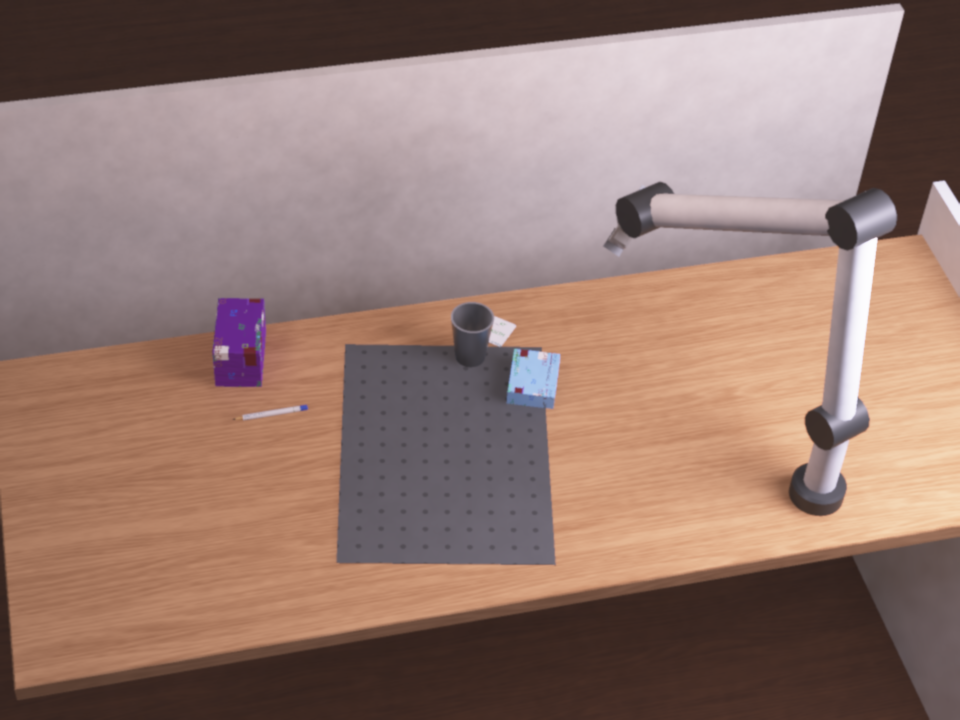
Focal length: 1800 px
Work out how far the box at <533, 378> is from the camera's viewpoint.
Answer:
about 2.69 m
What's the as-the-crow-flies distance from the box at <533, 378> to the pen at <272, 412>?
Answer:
about 0.39 m
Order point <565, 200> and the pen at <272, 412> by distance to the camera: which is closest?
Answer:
the pen at <272, 412>
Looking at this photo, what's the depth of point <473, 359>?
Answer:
about 2.72 m
